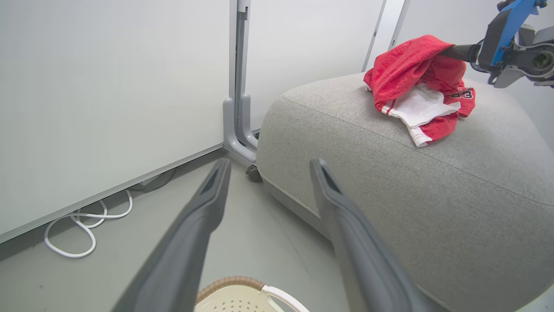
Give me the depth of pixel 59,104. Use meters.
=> Somewhere near 0.377 meters.
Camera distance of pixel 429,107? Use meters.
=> Somewhere near 0.348 meters.
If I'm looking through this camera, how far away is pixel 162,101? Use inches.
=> Roughly 20.9 inches.
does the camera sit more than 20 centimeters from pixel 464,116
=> yes
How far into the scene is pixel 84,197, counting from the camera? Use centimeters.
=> Somewhere near 47.9 centimeters.
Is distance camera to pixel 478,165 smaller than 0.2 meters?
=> no
